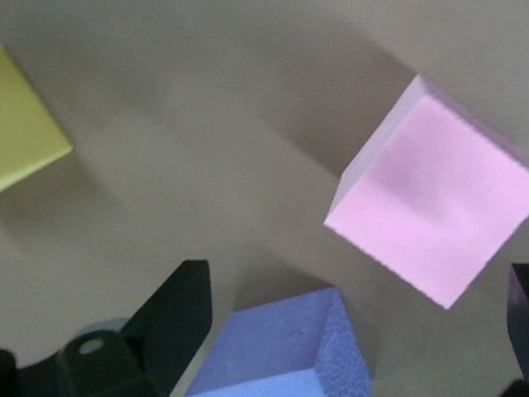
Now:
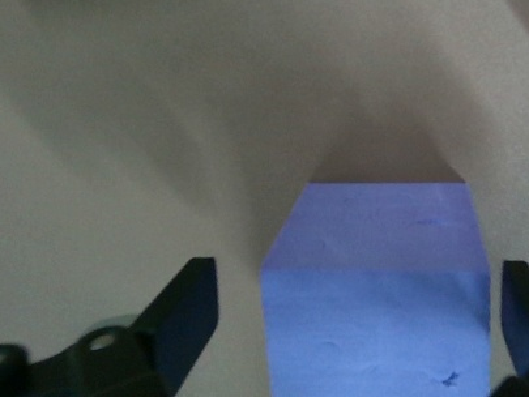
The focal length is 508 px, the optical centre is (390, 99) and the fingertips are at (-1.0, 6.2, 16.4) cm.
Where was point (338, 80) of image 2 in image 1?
[228, 242]
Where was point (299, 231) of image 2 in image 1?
[213, 359]
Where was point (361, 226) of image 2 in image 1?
[253, 345]
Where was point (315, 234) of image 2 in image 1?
[222, 359]
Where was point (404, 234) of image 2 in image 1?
[274, 349]
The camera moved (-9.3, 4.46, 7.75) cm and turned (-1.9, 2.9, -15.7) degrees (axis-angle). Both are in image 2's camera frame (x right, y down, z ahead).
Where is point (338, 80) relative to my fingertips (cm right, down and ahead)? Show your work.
Same point in image 1: (228, 242)
Lens distortion: small
With the camera's turn undone = (228, 242) rotated by (1.9, -2.9, 15.7) degrees = (170, 174)
Disparity in x = 170 - 338 = -168 px
Pixels from centre = 170 - 390 = -220 px
Depth = (focal length × move right - pixels from centre × move ahead) / disparity = (508 × (-9.3) - (-220) × 7.75) / (-168) = (-4724.4 - (-1705)) / (-168) = -3019.4 / (-168) = 18.0 cm
Right of the camera = (x - centre x) × depth / focal length = (338 - 390) × 18.0 / 508 = -1.8 cm
Down from the camera = (y - centre y) × depth / focal length = (80 - 99) × 18.0 / 508 = -0.7 cm
Offset = (right, down, depth) - fingertips = (-1.8, -0.7, 18.0) - (-1.0, 6.2, 16.4) = (-0.8, -6.9, 1.6) cm
If I closed now, would that point be between the fingertips? no
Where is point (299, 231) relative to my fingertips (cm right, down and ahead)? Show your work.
Same point in image 1: (213, 359)
Lens distortion: small
With the camera's turn undone = (213, 359) rotated by (1.9, -2.9, 15.7) degrees = (124, 283)
Disparity in x = 124 - 299 = -175 px
Pixels from centre = 124 - 390 = -266 px
Depth = (focal length × move right - pixels from centre × move ahead) / disparity = (508 × (-9.3) - (-266) × 7.75) / (-175) = (-4724.4 - (-2061.5)) / (-175) = -2662.9 / (-175) = 15.2 cm
Right of the camera = (x - centre x) × depth / focal length = (299 - 390) × 15.2 / 508 = -2.7 cm
Down from the camera = (y - centre y) × depth / focal length = (231 - 99) × 15.2 / 508 = 3.9 cm
Offset = (right, down, depth) - fingertips = (-2.7, 3.9, 15.2) - (-1.0, 6.2, 16.4) = (-1.7, -2.3, -1.2) cm
If I closed now, would that point be between the fingertips? no
